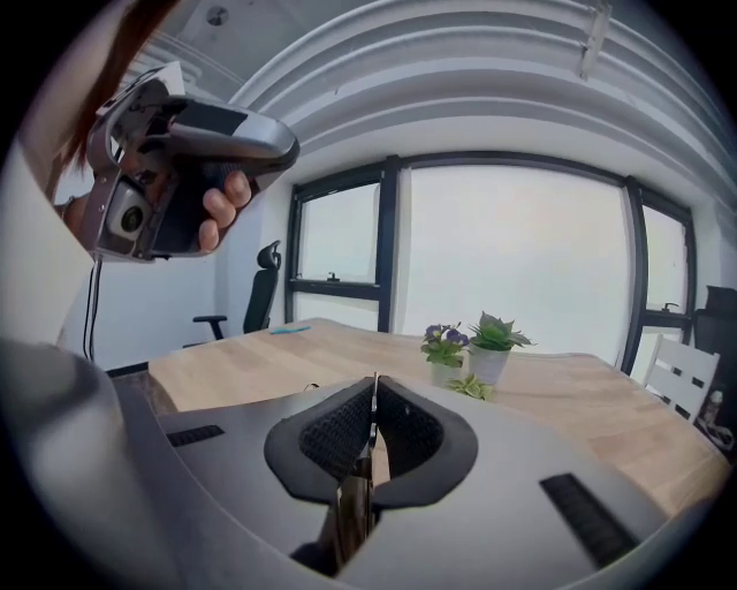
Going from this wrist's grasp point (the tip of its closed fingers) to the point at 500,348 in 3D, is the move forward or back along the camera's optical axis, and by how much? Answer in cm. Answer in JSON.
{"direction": "forward", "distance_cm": 22.7}

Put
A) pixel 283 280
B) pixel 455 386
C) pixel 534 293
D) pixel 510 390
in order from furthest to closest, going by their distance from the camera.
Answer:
pixel 283 280 > pixel 534 293 > pixel 510 390 > pixel 455 386

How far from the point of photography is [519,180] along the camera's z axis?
74.3 centimetres

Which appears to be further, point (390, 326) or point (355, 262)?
point (355, 262)

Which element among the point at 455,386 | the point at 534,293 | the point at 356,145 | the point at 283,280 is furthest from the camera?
the point at 283,280

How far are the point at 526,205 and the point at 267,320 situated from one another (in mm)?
1627

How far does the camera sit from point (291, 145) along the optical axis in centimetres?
8.3

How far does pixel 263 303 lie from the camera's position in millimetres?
889

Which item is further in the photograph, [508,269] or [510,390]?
[508,269]

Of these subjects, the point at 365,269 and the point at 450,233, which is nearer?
the point at 450,233

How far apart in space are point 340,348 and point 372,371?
0.17 metres

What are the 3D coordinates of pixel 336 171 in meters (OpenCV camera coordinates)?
(-0.285, -0.946, 1.170)

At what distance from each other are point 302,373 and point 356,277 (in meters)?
0.88

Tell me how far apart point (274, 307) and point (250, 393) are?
1.19 meters

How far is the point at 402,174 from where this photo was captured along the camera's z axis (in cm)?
100.6

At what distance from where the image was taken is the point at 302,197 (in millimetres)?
1331

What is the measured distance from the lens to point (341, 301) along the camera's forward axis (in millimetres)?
1268

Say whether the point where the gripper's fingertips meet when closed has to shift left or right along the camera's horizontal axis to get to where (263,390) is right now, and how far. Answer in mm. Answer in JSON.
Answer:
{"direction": "left", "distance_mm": 230}

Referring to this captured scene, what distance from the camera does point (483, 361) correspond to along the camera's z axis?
1.131 ft

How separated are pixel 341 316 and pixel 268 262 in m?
0.63

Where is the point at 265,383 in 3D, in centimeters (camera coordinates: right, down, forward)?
(-24.6, 20.5, 33.2)

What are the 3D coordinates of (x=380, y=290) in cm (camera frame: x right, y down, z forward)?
(4.3, -1.3, 106.5)

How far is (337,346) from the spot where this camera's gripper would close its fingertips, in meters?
0.52

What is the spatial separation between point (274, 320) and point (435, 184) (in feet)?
5.18

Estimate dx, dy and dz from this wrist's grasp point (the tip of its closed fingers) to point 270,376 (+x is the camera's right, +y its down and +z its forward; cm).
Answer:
(-24.5, 14.9, 25.5)

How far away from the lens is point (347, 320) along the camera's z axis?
126.2 centimetres

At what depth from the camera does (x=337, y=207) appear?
1.22 metres
